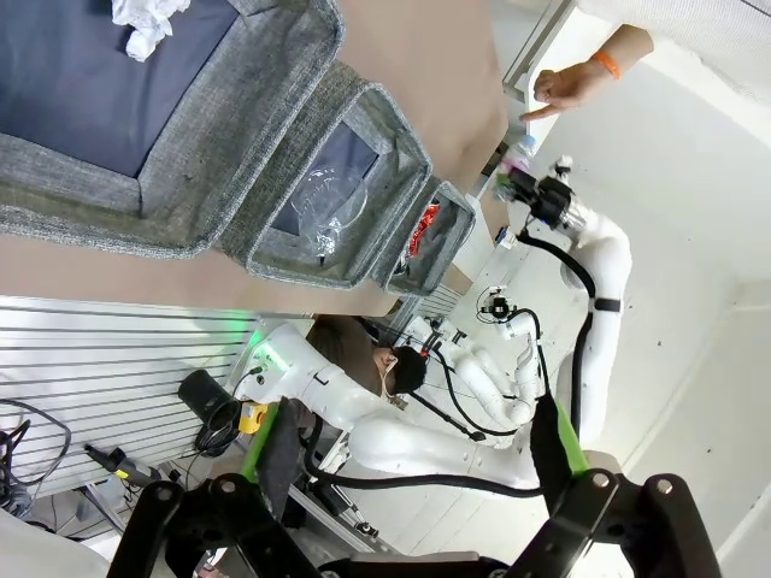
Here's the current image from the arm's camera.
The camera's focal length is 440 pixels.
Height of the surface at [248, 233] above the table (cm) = 6.1
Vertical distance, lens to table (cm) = 30.4
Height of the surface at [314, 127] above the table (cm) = 6.4
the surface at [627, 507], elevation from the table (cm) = 35.3
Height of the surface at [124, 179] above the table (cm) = 0.0
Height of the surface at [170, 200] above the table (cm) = 1.9
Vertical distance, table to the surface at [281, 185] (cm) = 6.4
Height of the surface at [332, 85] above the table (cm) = 5.4
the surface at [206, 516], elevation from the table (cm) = 27.4
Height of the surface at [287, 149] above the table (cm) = 5.1
